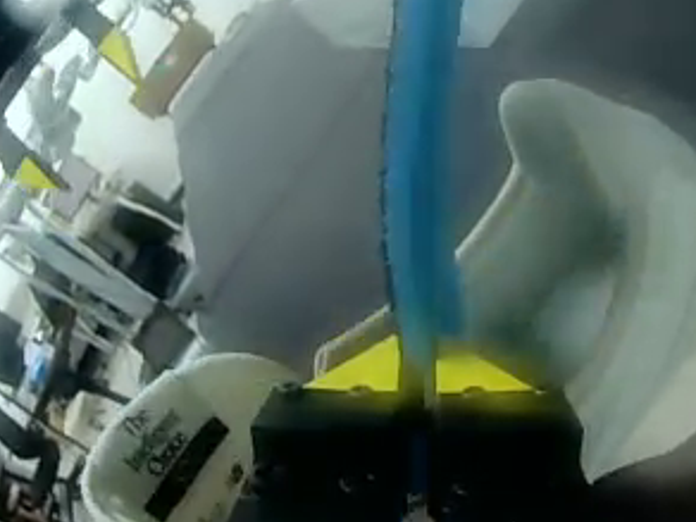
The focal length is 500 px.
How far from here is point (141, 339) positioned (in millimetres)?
1904

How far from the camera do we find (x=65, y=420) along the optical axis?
2565 millimetres

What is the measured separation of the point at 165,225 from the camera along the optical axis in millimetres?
4354

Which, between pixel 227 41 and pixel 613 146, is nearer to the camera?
pixel 613 146

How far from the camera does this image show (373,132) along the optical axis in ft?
1.535

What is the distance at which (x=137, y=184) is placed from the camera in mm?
4355

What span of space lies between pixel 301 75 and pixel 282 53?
0.262m

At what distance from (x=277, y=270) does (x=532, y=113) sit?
0.384 meters

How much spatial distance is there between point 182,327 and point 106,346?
9.439ft

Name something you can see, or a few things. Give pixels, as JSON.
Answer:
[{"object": "insole", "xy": [430, 34]}, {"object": "shoe", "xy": [630, 258]}]

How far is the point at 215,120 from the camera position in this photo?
1.209 meters

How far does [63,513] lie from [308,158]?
13.471 ft

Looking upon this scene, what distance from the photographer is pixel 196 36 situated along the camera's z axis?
3.704m

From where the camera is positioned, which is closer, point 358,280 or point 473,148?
point 473,148

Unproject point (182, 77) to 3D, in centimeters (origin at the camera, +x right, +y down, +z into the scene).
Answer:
(-140.2, -142.9, 378.6)

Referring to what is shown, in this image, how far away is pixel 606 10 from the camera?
27.7 cm

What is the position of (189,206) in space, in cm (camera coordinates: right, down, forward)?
(-31.1, -9.6, 94.9)

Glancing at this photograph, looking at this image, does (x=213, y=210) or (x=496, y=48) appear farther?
(x=213, y=210)
